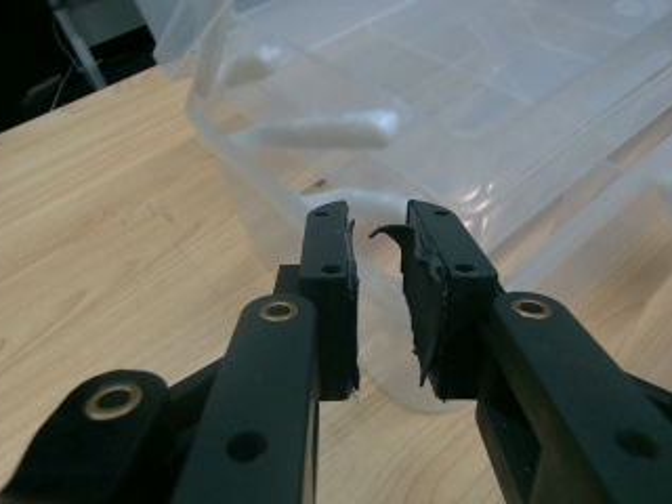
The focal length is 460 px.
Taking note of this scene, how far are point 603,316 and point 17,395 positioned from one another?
1.035 feet

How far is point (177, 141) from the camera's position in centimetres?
38.6

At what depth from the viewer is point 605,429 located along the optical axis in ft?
0.167

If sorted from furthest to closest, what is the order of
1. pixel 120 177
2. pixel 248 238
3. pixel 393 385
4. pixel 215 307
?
pixel 120 177
pixel 248 238
pixel 215 307
pixel 393 385

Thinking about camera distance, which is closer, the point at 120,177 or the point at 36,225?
the point at 36,225

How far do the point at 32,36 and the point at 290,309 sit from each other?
6.716 ft

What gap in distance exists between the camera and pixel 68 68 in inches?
66.15

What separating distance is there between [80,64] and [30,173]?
140.1 cm

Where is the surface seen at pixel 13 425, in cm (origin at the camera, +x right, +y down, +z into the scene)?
(-16.5, 8.9, 23.5)

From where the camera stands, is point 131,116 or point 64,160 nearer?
point 64,160

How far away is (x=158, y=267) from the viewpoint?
0.969 ft

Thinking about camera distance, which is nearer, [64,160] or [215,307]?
[215,307]

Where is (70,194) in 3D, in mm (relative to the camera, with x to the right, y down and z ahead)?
(-205, -45, 355)

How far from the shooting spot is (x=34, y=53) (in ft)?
5.635

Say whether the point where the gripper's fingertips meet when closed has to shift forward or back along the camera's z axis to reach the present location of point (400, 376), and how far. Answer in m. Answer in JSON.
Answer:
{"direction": "forward", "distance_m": 0.105}

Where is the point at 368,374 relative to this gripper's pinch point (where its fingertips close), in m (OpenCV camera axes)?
(0.004, 0.061, 0.121)

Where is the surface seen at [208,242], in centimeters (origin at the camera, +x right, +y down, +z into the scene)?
(-8.4, -0.6, 30.5)

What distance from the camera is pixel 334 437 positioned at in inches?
8.42

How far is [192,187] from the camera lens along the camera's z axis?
0.344m

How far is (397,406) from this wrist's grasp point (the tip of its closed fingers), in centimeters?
13.2

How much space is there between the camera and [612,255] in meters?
0.258

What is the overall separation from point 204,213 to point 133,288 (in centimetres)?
7.1

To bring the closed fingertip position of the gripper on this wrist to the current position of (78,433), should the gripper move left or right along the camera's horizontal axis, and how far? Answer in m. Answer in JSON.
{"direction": "left", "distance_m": 0.044}

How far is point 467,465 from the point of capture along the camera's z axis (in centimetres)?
20.1

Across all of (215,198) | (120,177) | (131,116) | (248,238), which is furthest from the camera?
(131,116)

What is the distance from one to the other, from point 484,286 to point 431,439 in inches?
6.01

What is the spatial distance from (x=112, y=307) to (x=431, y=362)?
24.4cm
